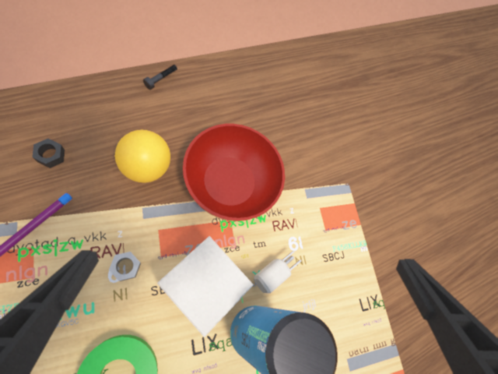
What left/right and up/down correction puts the nut at <117, 261> dead ahead of the jaws?

5.2 inches left and 5.8 inches down

Can you confirm the ball at <142, 156> lies to the right of the end effector? Write 1 for yes and 0 for no.

0

To center the plug at <275, 273> on the gripper's axis, what sideways and vertical motion is required?

1.0 inches right and 6.8 inches down

Compared with the jaws, is the block at <205, 285> on the left or the right?

left

Please estimate how far the plug at <275, 273> lies ahead of the gripper tips along its pointing axis.

6.4 inches

